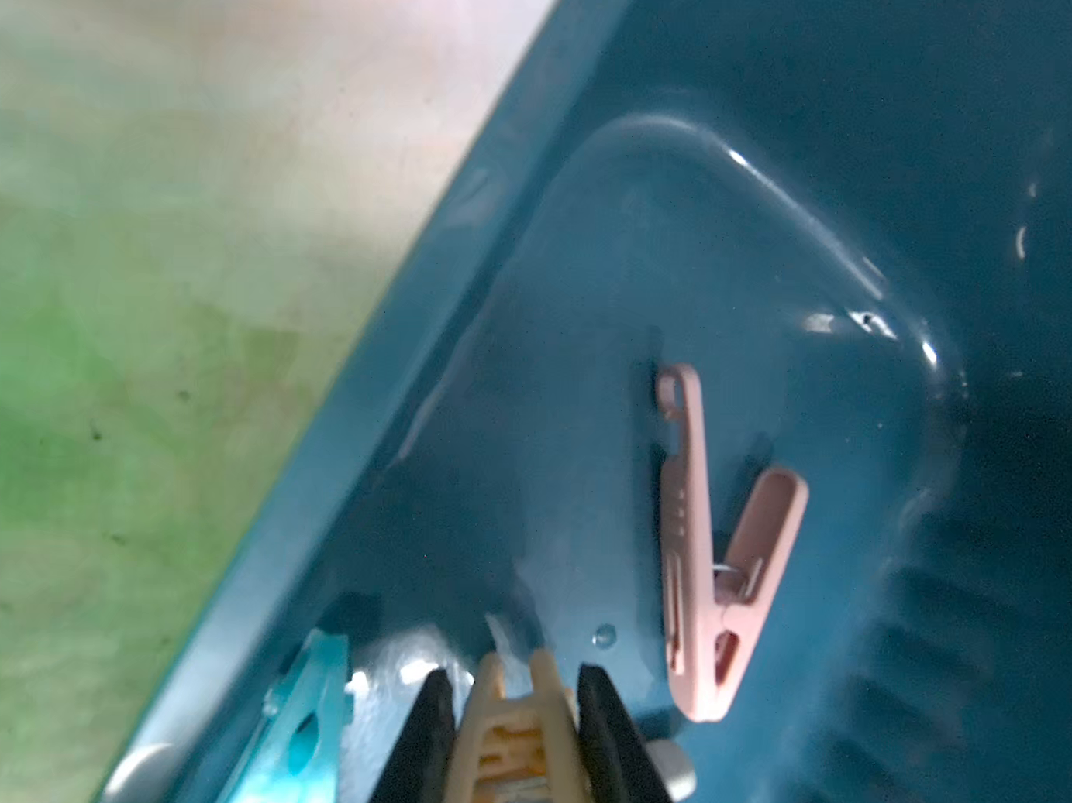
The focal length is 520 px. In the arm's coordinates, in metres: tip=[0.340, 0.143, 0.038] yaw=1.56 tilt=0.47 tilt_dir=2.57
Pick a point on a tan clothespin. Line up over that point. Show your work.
Tan clothespin: at (513, 747)
Going straight down, the gripper lands at: (507, 690)
Offset right in the image: about -0.003 m
Offset up in the image: about 0.000 m
Image right, in the arm's axes = (cos(yaw), sin(yaw)) = (cos(1.56), sin(1.56)) = (0.011, 1.000)
Image up, in the arm's axes = (-sin(yaw), cos(yaw)) = (-1.000, 0.011)
Move = offset right * image right + offset up * image up = -0.003 * (0.011, 1.000) + 0.000 * (-1.000, 0.011) = (0.000, -0.003) m
Target = tip + move = (0.340, 0.143) + (0.000, -0.003) = (0.340, 0.140) m
Length of the move = sqrt(0.000^2 + (-0.003)^2) = 0.003 m
Lined up before the move (within 0.02 m)? 0.003 < 0.02, so yes
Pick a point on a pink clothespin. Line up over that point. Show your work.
Pink clothespin: at (690, 577)
Going straight down, the gripper lands at: (507, 690)
Offset right in the image: about 0.047 m
Offset up in the image: about 0.010 m
Image right, in the arm's axes = (cos(yaw), sin(yaw)) = (cos(1.56), sin(1.56)) = (0.011, 1.000)
Image up, in the arm's axes = (-sin(yaw), cos(yaw)) = (-1.000, 0.011)
Move = offset right * image right + offset up * image up = 0.047 * (0.011, 1.000) + 0.010 * (-1.000, 0.011) = (-0.009, 0.047) m
Target = tip + move = (0.340, 0.143) + (-0.009, 0.047) = (0.331, 0.190) m
Length of the move = sqrt((-0.009)^2 + 0.047^2) = 0.048 m
Lined up before the move (within 0.02 m)? 0.048 >= 0.02, so no
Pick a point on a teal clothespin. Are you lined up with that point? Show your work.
Teal clothespin: at (299, 729)
Going straight down, the gripper lands at: (507, 690)
Offset right in the image: about -0.038 m
Offset up in the image: about -0.009 m
Image right, in the arm's axes = (cos(yaw), sin(yaw)) = (cos(1.56), sin(1.56)) = (0.011, 1.000)
Image up, in the arm's axes = (-sin(yaw), cos(yaw)) = (-1.000, 0.011)
Move = offset right * image right + offset up * image up = -0.038 * (0.011, 1.000) + (-0.009) * (-1.000, 0.011) = (0.009, -0.038) m
Target = tip + move = (0.340, 0.143) + (0.009, -0.038) = (0.349, 0.105) m
Length of the move = sqrt(0.009^2 + (-0.038)^2) = 0.039 m
Lined up (within 0.02 m)? 0.039 >= 0.02, so no
